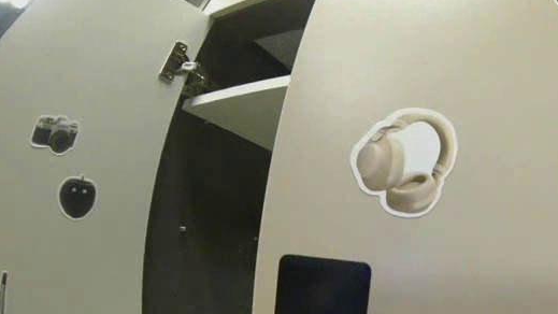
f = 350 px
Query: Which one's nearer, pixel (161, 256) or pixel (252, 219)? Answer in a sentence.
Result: Of pixel (161, 256) and pixel (252, 219), nearest the camera position is pixel (161, 256).
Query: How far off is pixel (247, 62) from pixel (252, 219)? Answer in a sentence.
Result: The distance from pixel (252, 219) to pixel (247, 62) is 28.2 centimeters.
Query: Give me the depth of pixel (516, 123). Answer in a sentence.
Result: Relative to the camera, pixel (516, 123) sits at a depth of 13.5 centimeters.
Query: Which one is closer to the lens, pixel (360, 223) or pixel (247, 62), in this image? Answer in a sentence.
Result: Depth-wise, of pixel (360, 223) and pixel (247, 62), the nearer is pixel (360, 223).
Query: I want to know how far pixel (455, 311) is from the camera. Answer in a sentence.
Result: The photo places pixel (455, 311) at a depth of 11.5 centimeters.
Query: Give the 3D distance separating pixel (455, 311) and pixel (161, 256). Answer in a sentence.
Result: Pixel (455, 311) and pixel (161, 256) sit about 36.1 centimeters from each other.
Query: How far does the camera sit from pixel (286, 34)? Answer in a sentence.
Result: Measured from the camera, pixel (286, 34) is 50.7 centimeters away.
